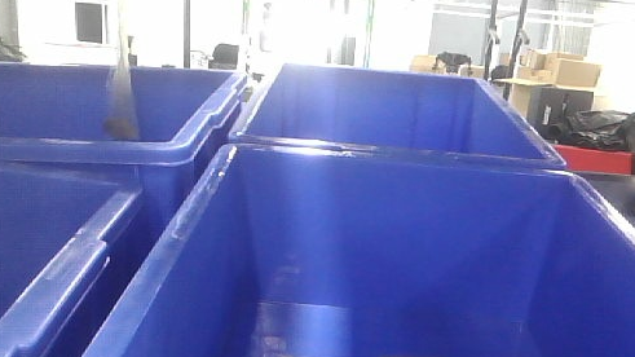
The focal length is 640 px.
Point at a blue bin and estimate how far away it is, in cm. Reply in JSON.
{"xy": [336, 108], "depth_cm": 106.3}
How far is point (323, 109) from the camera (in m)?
1.06
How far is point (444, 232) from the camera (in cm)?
64.4
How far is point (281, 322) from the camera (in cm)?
64.7
